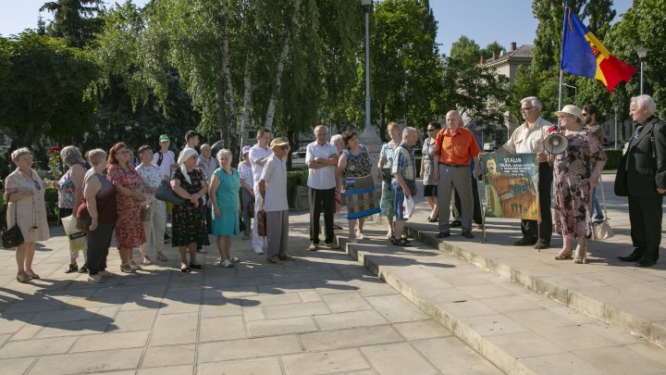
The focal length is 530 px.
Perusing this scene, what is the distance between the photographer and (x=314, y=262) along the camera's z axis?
7973 millimetres

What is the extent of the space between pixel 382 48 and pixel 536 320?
1201 inches

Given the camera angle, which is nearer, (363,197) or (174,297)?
(174,297)

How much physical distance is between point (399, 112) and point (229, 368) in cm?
3231

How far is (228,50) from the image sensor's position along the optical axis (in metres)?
15.5

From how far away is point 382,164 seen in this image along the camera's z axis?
8.48 meters

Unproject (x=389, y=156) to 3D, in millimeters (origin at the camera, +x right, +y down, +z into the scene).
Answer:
(896, -481, 8359)

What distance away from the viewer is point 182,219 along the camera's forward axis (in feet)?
24.2

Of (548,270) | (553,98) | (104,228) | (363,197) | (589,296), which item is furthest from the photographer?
(553,98)

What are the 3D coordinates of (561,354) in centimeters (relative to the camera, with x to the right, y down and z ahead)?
(163, 119, 379)

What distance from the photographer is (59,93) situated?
1873 cm

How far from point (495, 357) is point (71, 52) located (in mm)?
18645

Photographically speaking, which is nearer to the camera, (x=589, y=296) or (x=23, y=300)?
(x=589, y=296)

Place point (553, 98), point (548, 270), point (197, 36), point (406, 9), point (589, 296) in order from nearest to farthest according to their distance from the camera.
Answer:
1. point (589, 296)
2. point (548, 270)
3. point (197, 36)
4. point (406, 9)
5. point (553, 98)

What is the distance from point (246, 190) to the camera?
9.54 metres

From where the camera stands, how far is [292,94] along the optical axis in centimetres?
1634

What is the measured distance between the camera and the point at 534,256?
254 inches

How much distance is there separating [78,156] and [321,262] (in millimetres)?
3827

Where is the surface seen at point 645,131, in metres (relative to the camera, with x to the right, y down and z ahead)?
(3.45, -0.62, 5.87)

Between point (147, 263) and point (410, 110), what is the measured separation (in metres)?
29.0

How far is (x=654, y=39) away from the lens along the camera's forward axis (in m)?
33.1

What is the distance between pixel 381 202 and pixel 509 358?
4.98 meters

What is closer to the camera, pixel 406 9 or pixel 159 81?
pixel 159 81
